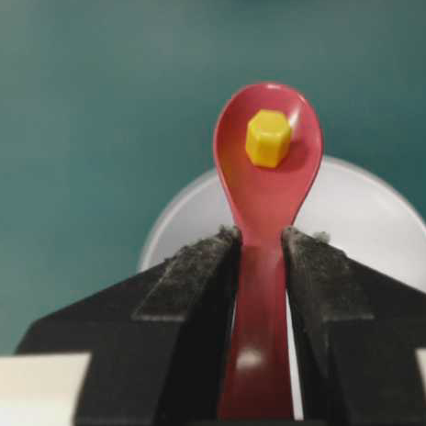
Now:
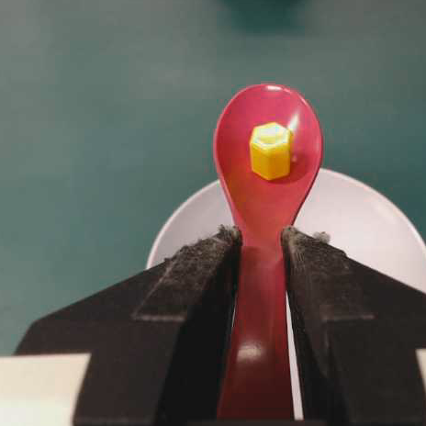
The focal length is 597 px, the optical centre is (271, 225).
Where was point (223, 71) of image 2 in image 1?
[220, 52]
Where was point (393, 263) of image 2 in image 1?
[399, 258]
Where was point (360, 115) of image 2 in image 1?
[363, 97]
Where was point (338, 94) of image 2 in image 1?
[340, 75]
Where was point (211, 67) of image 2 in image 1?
[208, 49]
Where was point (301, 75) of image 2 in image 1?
[302, 56]
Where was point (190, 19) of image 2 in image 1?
out of view
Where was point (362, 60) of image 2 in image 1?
[365, 38]
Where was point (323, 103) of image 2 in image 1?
[325, 85]
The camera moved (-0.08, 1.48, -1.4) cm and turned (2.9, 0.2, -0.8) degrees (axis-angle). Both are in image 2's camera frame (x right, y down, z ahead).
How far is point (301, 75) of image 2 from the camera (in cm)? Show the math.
Match in image 1: (302, 56)
Lens distortion: small
Without the rotation = (302, 56) rotated by (-2.9, -0.2, 0.8) degrees = (302, 89)
Disparity in y = 89 − 75 = 14 px
Pixels from centre = 89 − 225 = -136 px
Depth = (focal length × move down − pixels from centre × move ahead) ÷ disparity = (597 × 1.48 − (-136) × (-1.4)) ÷ 14 = (883.56 − 190.4) ÷ 14 = 693.16 ÷ 14 = 49.5 cm
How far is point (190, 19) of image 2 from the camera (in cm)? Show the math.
Match in image 1: out of view, so can't triangulate
Depth by eye ≈ 53.7 cm
